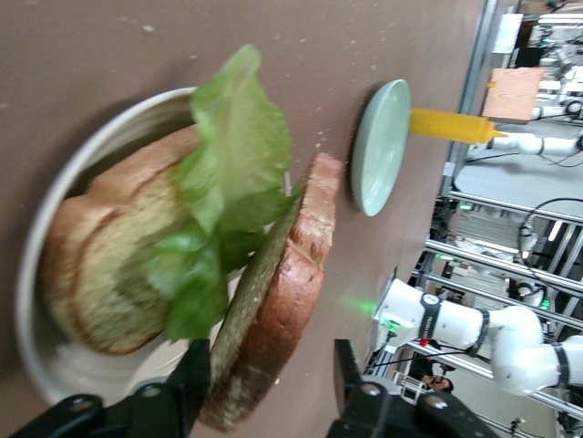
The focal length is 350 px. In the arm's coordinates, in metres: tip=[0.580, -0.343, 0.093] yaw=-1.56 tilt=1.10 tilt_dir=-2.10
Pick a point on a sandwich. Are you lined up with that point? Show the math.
Sandwich: at (142, 251)
Where the gripper would land if lowered straight down: (193, 317)
Error right in the picture ≈ -0.003 m
Error up in the picture ≈ 0.038 m
Picture right, in the arm's axes = (cos(yaw), sin(yaw)) = (cos(-1.56), sin(-1.56)) = (0.011, -1.000)
Picture up, in the arm's axes = (-sin(yaw), cos(yaw)) = (1.000, 0.011)
Move = error right · picture right + error up · picture up = -0.003 · (0.011, -1.000) + 0.038 · (1.000, 0.011) = (0.038, 0.003) m
Target = tip + move = (0.580, -0.343) + (0.038, 0.003) = (0.618, -0.340) m
Length of the move = √(0.038² + 0.003²) = 0.038 m
Lined up (within 0.02 m)? 0.038 ≥ 0.02, so no
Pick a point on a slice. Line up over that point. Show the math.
Slice: at (104, 232)
Where the gripper would land if lowered straight down: (193, 317)
Error right in the picture ≈ -0.019 m
Error up in the picture ≈ 0.060 m
Picture right, in the arm's axes = (cos(yaw), sin(yaw)) = (cos(-1.56), sin(-1.56)) = (0.011, -1.000)
Picture up, in the arm's axes = (-sin(yaw), cos(yaw)) = (1.000, 0.011)
Move = error right · picture right + error up · picture up = -0.019 · (0.011, -1.000) + 0.060 · (1.000, 0.011) = (0.060, 0.020) m
Target = tip + move = (0.580, -0.343) + (0.060, 0.020) = (0.640, -0.323) m
Length of the move = √(0.060² + 0.020²) = 0.063 m
Lined up before the move (within 0.02 m)? 0.063 ≥ 0.02, so no
